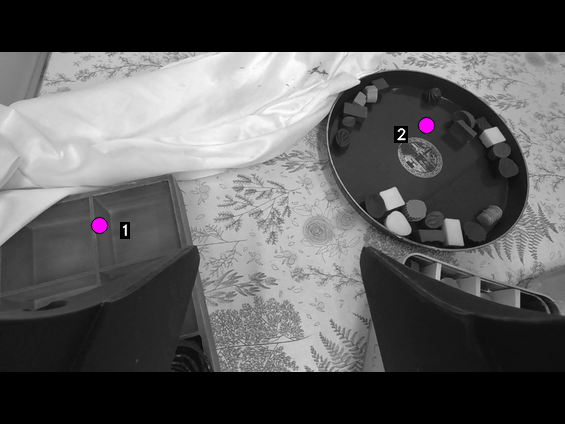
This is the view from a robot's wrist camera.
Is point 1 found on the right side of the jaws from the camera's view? no
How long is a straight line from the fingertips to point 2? 412 millimeters
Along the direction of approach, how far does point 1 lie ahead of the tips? 108 millimeters
